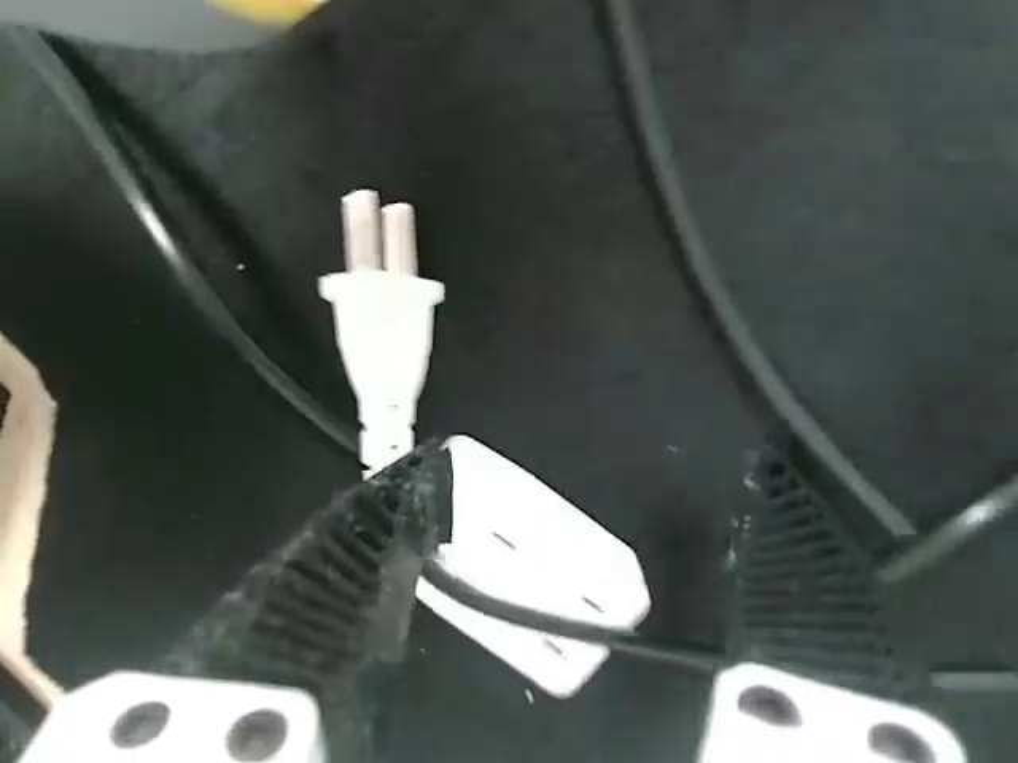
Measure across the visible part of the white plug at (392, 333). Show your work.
True size ≈ 5.1 cm
Endpoints: (357, 191), (415, 424)
Apparent size = sqrt((415 - 357)^2 + (424 - 191)^2) = 240 px
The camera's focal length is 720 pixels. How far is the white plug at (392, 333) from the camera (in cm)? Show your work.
Depth = focal length * true size / apparent size = 720 * 5.1 / 240 = 15.3 cm
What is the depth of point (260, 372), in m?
0.16
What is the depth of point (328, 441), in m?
0.16
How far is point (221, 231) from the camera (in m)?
0.15
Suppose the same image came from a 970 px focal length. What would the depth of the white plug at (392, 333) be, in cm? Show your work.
Depth = focal length * true size / apparent size = 970 * 5.1 / 240 = 20.6 cm
